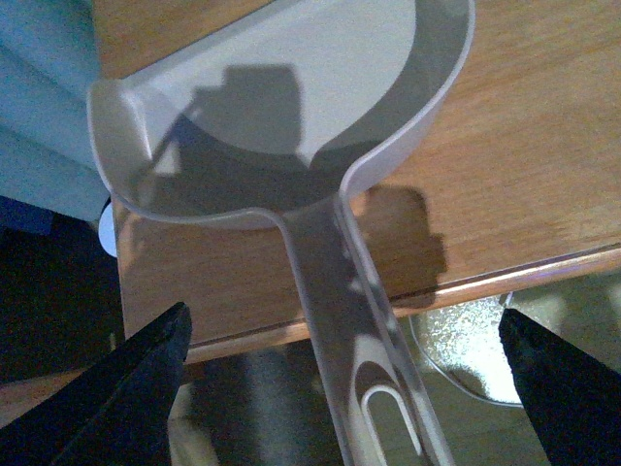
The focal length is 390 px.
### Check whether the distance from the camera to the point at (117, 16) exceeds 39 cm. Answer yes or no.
no

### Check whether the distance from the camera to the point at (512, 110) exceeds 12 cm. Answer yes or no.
yes

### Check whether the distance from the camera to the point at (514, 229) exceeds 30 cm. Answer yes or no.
no

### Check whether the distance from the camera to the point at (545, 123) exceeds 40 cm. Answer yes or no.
no

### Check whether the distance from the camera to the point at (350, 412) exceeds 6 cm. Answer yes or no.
yes

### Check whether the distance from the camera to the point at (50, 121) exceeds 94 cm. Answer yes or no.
no

